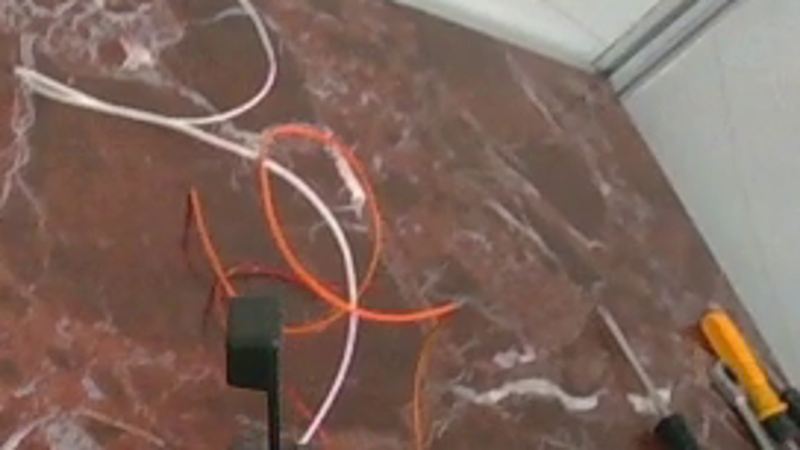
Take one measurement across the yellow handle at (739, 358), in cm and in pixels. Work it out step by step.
Physical span ~ 7.3 cm
Edge pixels: (707, 311), (776, 414)
Span in pixels = sqrt((776 - 707)**2 + (414 - 311)**2) = 124 px
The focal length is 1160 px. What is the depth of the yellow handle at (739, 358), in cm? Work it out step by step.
Depth = focal length * physical span / span in pixels = 1160 * 7.3 / 124 = 68.3 cm
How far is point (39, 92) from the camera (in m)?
0.44
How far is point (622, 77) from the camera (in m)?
0.90
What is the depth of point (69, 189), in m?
0.41
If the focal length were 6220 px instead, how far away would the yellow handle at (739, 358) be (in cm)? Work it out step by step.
Depth = focal length * physical span / span in pixels = 6220 * 7.3 / 124 = 366.2 cm
